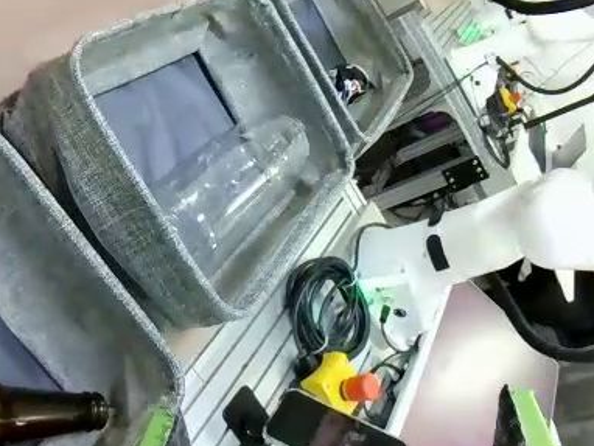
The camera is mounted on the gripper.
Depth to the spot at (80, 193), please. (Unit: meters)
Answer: 0.357 meters
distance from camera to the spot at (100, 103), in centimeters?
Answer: 44.9 centimeters
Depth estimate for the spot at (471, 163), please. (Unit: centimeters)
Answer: 198.0 centimeters
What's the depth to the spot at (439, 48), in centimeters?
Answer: 178.8 centimeters
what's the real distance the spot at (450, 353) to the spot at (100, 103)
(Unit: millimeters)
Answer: 774 millimeters
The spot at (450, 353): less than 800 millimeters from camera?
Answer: no
